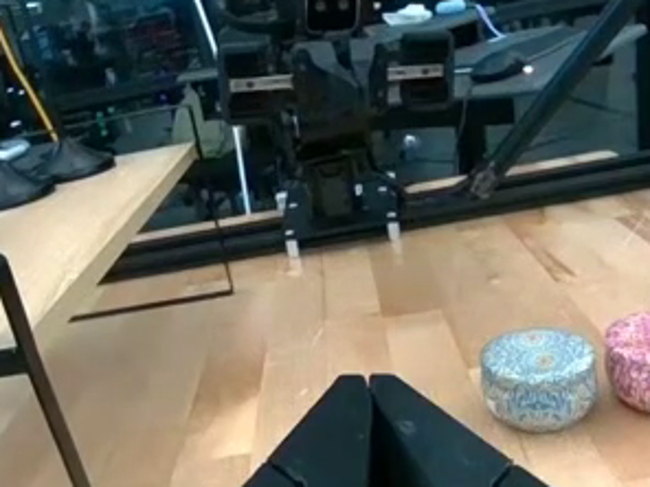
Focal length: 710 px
- deeper object, the point at (x=354, y=446) vs the point at (x=290, y=205): The point at (x=290, y=205).
- sensor-to-point at (x=207, y=262) distance: 76.9 cm.
- distance camera to the point at (x=607, y=174): 76.2 cm.
- the point at (x=75, y=384) to the point at (x=556, y=82) dist: 54.3 cm.
- which nearer the point at (x=642, y=178) vs the point at (x=75, y=384): The point at (x=75, y=384).
- point-to-point distance the point at (x=290, y=205)–the point at (x=354, y=446): 71.1 cm.
